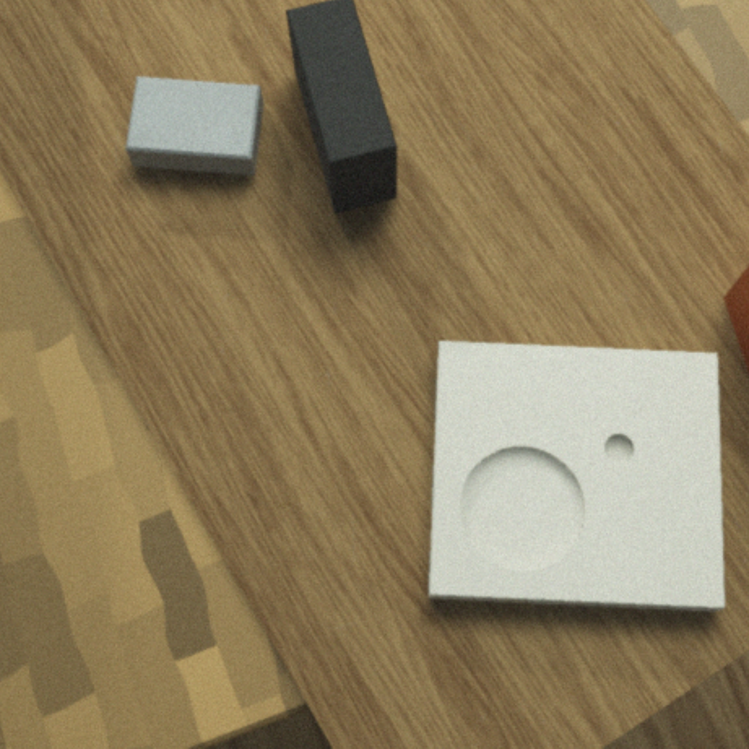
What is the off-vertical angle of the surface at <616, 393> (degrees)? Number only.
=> 90
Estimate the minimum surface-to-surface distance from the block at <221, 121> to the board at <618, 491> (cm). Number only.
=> 11.3
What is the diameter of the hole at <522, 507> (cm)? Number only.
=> 5.0
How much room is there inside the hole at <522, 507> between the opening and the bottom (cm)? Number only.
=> 0.4
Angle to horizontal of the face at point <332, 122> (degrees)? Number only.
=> 0
